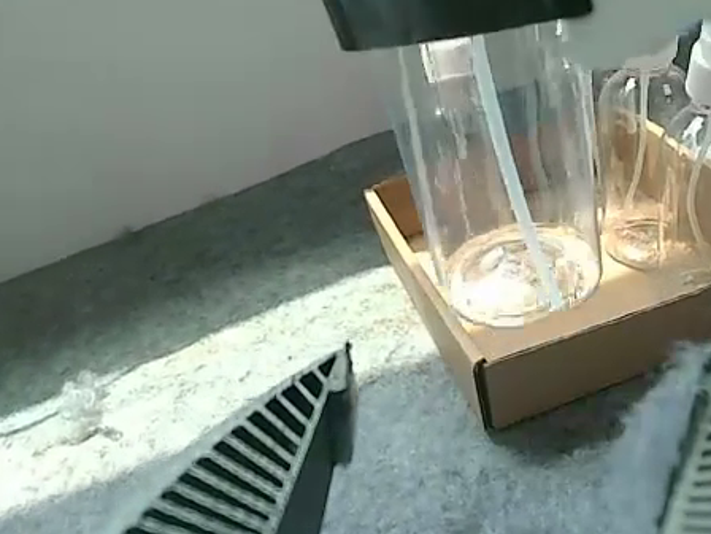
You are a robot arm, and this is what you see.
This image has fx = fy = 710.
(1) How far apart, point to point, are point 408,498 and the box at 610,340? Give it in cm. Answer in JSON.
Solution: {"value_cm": 10.2}
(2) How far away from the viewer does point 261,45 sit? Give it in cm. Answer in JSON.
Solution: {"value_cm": 46.1}
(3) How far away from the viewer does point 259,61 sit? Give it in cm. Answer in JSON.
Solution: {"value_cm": 46.6}
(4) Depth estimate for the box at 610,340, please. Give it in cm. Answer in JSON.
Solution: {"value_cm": 28.3}
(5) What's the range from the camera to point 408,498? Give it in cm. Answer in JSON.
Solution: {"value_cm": 28.7}
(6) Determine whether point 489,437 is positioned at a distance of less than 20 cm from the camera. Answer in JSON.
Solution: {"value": false}
